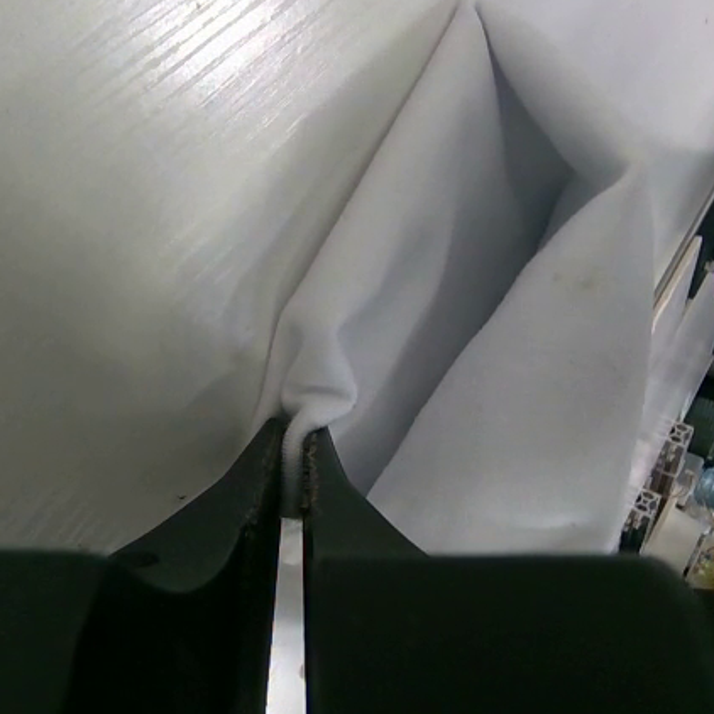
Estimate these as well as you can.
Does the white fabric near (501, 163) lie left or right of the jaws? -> Right for the white fabric near (501, 163).
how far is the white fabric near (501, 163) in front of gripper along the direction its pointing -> Approximately 77 mm.
